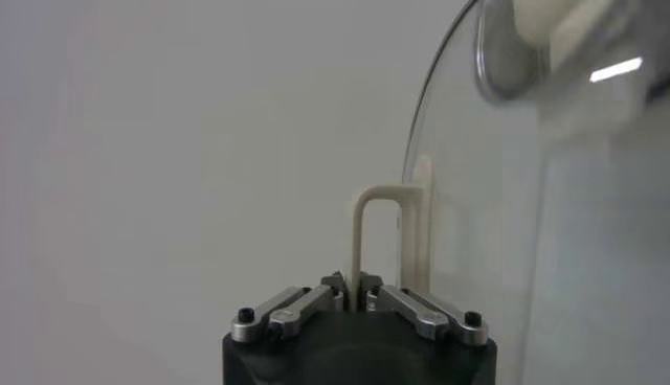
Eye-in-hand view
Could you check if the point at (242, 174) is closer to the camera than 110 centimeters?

yes

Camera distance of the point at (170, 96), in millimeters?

592 millimeters

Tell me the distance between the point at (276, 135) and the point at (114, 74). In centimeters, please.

30.2 centimeters

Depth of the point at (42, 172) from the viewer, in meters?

0.595 meters

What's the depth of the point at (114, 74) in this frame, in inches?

23.3 inches

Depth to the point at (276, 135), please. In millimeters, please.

594 millimeters

